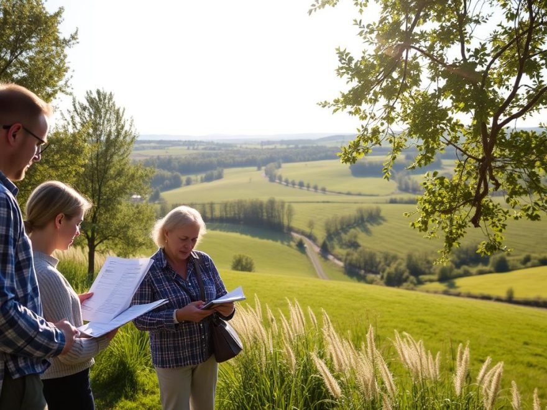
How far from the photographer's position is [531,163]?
16.9ft

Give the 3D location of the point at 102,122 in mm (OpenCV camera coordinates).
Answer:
(-7382, -3577, 16734)

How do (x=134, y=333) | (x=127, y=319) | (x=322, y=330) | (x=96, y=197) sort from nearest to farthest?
(x=127, y=319)
(x=322, y=330)
(x=134, y=333)
(x=96, y=197)

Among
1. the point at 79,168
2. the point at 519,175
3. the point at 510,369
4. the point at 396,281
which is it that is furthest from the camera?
the point at 396,281

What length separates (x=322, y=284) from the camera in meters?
21.0

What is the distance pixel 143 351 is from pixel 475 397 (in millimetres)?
5092

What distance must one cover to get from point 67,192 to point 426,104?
13.5 feet

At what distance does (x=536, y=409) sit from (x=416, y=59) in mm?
4562

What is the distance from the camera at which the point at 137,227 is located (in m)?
18.1

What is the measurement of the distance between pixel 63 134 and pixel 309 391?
1164 centimetres

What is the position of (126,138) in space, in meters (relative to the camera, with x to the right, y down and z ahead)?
(-6.59, -2.97, 17.39)

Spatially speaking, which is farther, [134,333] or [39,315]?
[134,333]

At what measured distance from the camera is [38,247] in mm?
2682

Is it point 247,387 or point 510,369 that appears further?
point 510,369

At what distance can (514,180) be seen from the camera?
5.73m

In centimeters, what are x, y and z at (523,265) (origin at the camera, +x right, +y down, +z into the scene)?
(4645, 1128, 7225)

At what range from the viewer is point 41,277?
2582 mm

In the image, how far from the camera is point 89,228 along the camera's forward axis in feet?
51.1

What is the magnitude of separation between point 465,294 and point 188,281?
63686 mm

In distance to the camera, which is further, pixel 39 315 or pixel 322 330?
pixel 322 330

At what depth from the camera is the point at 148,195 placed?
2009cm

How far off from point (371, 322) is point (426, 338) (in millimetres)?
1517

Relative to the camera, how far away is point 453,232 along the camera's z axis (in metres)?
6.26
